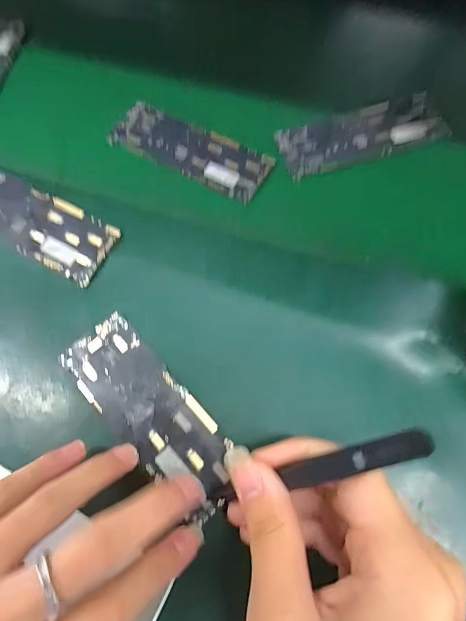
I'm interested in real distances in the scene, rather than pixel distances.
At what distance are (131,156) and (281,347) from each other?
0.186 metres

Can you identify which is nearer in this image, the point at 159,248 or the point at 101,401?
the point at 101,401

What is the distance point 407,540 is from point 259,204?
0.701ft

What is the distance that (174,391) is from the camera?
212mm

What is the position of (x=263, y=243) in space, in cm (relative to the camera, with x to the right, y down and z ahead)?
(2.0, -4.4, 25.2)

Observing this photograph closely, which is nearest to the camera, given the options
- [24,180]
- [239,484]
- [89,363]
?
[239,484]

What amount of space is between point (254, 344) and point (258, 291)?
0.113 ft

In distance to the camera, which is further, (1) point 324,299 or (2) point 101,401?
(1) point 324,299

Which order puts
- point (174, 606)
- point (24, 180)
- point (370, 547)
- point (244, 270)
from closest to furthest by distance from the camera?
point (370, 547), point (174, 606), point (244, 270), point (24, 180)

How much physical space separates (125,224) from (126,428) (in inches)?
5.29

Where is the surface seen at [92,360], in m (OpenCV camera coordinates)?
(-0.084, 0.030, 0.220)

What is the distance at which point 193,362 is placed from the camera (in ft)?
0.723

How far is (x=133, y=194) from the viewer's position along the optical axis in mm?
266

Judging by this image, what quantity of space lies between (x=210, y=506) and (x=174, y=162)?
0.235m

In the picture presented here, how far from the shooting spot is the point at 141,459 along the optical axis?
19.8 cm

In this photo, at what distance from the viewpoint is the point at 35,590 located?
0.132 meters

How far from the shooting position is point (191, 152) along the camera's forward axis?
0.946 ft

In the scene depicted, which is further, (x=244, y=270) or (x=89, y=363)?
(x=244, y=270)

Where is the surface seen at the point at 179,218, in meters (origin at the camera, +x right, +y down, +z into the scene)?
(-0.038, -0.064, 0.263)

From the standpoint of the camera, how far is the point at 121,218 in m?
0.256

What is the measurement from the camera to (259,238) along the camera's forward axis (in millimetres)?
255

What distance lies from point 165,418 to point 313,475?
9.0 centimetres

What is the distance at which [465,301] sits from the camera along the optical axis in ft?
0.725
